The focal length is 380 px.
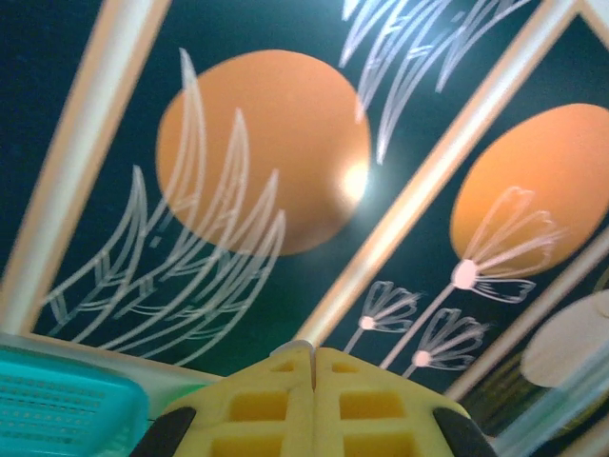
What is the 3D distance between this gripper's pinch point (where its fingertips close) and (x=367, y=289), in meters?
0.438

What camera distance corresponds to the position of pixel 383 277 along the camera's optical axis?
516 mm

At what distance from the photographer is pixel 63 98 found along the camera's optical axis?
327 mm

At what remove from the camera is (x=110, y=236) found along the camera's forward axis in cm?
39.9

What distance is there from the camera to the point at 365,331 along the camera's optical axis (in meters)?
0.561

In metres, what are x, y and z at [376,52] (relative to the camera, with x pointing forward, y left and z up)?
(0.370, -0.073, 0.176)

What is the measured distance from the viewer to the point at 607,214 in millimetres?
557

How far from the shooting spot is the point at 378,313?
1.801ft

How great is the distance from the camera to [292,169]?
1.344 feet

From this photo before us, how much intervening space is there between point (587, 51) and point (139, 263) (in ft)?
1.830

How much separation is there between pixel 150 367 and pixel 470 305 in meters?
0.478

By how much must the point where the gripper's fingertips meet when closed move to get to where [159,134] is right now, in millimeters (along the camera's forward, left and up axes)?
(266, 139, 126)

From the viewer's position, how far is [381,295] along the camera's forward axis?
53.1 centimetres

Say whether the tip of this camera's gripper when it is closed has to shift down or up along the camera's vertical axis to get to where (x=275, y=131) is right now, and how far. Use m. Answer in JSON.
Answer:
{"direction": "up", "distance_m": 0.135}

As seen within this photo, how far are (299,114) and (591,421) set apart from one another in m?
0.833

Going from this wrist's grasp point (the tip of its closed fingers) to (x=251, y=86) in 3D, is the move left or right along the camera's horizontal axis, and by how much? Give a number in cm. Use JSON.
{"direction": "left", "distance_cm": 5.0}

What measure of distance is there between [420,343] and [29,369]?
52.7 centimetres

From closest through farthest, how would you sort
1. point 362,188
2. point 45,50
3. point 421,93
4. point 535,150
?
point 45,50 → point 421,93 → point 362,188 → point 535,150

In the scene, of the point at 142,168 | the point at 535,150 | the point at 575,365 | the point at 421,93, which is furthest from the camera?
the point at 575,365

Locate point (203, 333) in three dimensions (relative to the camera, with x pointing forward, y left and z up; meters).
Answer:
(0.492, 0.131, -0.135)

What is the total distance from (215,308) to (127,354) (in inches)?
5.13

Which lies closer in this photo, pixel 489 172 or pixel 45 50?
pixel 45 50

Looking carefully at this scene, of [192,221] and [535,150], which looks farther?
[535,150]

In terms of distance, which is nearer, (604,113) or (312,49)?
(312,49)

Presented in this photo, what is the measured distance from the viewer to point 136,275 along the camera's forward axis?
16.85 inches

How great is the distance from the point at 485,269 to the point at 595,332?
349mm

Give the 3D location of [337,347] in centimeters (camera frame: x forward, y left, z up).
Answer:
(56.4, -5.2, -17.4)
